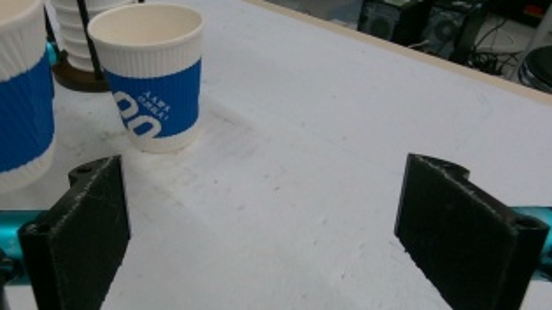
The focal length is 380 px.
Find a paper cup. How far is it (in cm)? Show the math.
Position in the image: (139, 72)
Endpoints: (107, 77), (198, 77)
Apparent size = 198 - 107 = 91 px
Actual size ≈ 6.2 cm
Distance from the camera = focal length · actual size / apparent size = 380 · 6.2 / 91 = 25.9 cm
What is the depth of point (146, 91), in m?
0.257
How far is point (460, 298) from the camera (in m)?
0.085
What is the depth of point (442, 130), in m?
0.329
